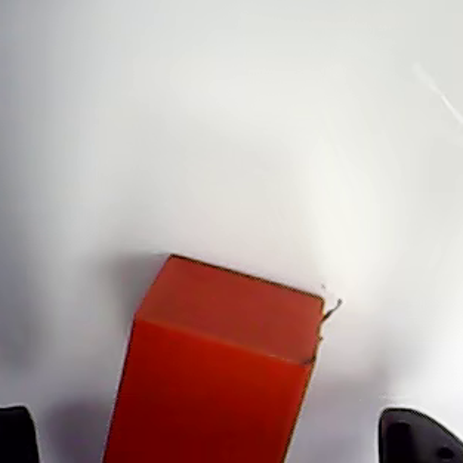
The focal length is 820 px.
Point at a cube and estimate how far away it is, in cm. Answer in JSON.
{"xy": [224, 340], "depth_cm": 8.6}
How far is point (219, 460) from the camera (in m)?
0.089
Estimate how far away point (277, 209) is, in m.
0.099
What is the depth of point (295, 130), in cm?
9.5
